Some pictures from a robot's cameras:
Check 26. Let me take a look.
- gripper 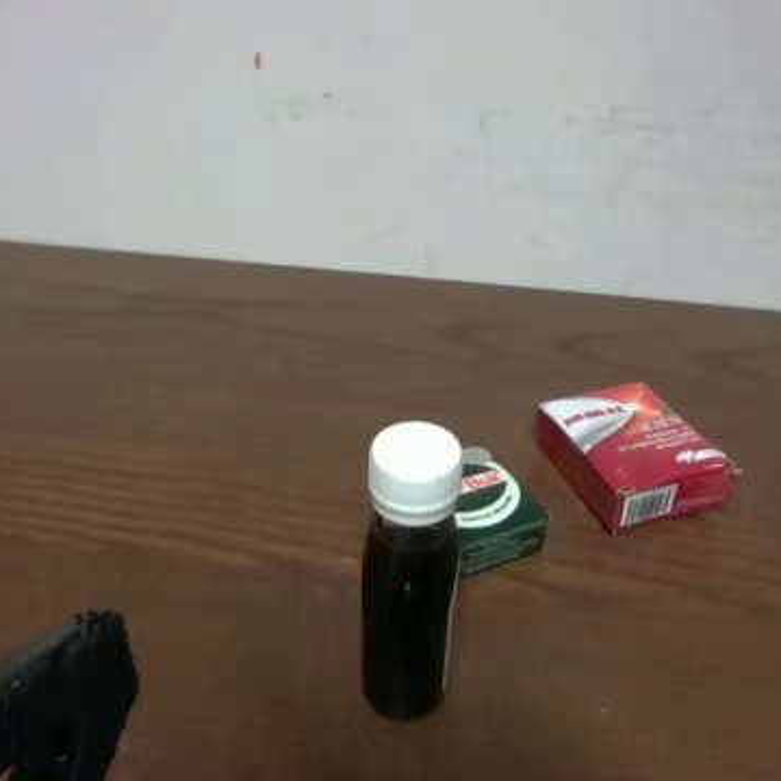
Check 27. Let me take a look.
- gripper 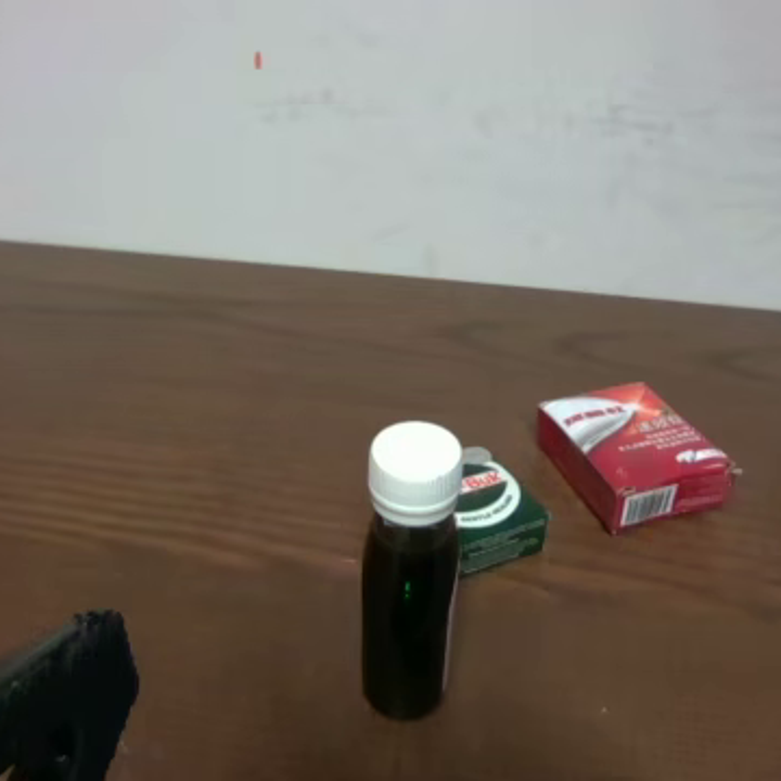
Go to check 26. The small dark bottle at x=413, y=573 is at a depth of 8.7 inches.
